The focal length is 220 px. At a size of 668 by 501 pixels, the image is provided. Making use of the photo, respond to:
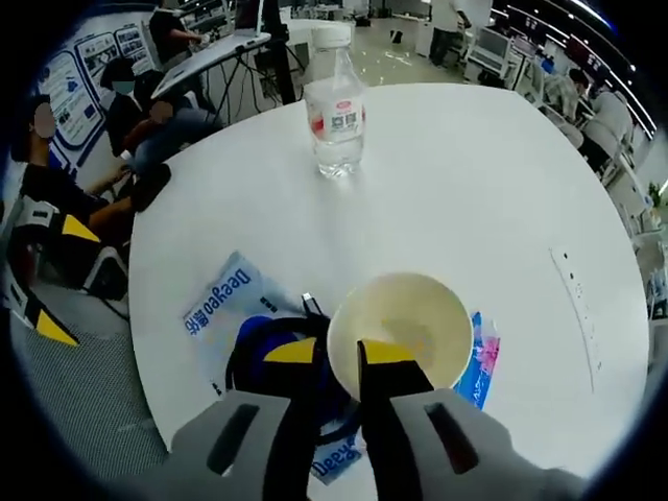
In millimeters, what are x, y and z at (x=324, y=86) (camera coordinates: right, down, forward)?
(-11, -133, 149)

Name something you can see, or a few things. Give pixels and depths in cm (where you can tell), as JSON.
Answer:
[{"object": "clear water bottle", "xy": [334, 104]}, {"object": "round white table", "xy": [470, 177], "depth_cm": 25.0}, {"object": "white paper cup", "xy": [409, 313]}, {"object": "blue wipes packet", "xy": [221, 305], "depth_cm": 17.9}, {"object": "small blue flowered packet", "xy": [480, 355], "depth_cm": 14.4}]

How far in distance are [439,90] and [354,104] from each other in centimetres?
38.8

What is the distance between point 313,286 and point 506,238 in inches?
9.07

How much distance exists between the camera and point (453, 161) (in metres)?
0.264

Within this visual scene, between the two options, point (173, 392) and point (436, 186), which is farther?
point (436, 186)

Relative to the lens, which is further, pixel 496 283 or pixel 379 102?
pixel 379 102

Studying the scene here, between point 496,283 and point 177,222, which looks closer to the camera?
point 496,283

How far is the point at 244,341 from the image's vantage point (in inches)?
6.12

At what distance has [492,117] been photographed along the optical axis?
0.334 meters

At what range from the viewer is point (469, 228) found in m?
0.217

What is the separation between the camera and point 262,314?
7.07 inches

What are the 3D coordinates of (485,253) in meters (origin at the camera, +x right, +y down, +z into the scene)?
(0.163, 0.008, 0.203)

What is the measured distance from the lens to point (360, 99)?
0.164 meters

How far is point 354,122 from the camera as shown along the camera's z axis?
182 millimetres

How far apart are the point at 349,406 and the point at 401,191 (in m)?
0.222

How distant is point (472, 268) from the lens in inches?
7.74

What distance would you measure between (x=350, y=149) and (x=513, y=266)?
0.737 feet
